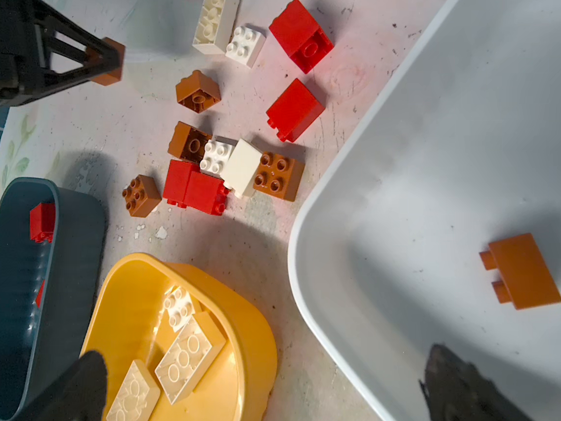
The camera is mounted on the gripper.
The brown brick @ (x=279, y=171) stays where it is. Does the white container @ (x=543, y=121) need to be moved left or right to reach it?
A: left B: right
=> A
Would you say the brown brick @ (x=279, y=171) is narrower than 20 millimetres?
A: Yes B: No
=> B
